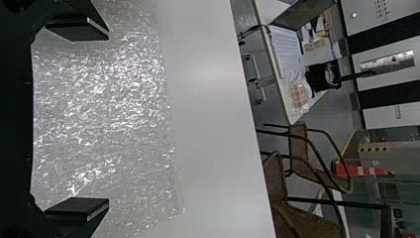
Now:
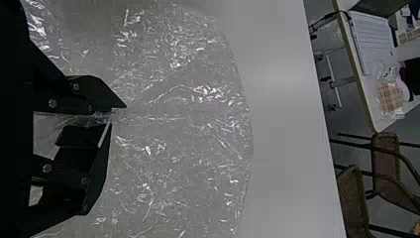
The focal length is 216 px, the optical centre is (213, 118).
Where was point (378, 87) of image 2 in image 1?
[291, 89]
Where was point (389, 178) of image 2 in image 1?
[301, 159]
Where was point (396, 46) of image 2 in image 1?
[302, 54]
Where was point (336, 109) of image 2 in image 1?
[261, 103]
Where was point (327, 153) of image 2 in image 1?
[256, 147]
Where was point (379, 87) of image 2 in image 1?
[292, 89]
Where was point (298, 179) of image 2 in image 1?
[236, 170]
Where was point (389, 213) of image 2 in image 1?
[302, 186]
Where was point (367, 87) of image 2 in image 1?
[283, 89]
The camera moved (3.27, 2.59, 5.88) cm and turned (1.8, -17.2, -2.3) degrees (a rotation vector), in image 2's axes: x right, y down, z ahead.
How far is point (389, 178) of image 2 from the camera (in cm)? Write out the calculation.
In image 1: (301, 159)
Lens distortion: small
With the camera's turn undone = (301, 159) rotated by (-1.8, 17.2, 2.3) degrees = (389, 181)
Parallax in y = 181 - 178 = 3 px, too small to triangulate
Depth by eye ≈ 111.8 cm
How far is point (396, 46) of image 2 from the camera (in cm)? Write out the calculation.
In image 1: (302, 54)
Lens distortion: small
With the camera's turn undone = (302, 54) rotated by (-1.8, 17.2, 2.3) degrees = (393, 55)
Parallax in y = 55 - 46 = 9 px, too small to triangulate
Depth by eye ≈ 100.1 cm
